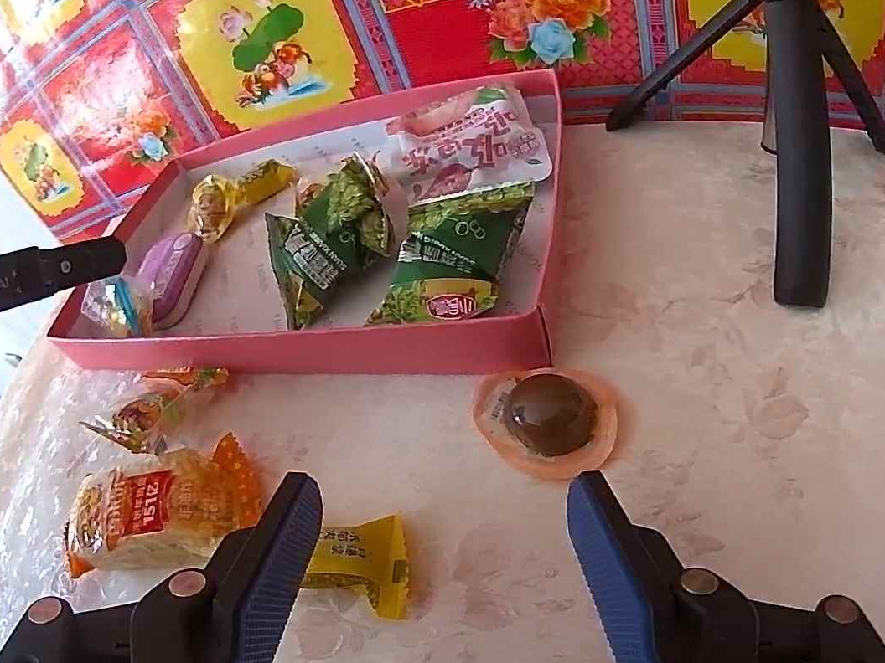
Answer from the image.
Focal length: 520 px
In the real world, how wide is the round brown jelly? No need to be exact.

1 in

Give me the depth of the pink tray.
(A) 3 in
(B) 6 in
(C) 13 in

B

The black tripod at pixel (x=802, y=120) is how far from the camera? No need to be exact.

5 in

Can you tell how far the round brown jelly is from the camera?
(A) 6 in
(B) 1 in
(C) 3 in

A

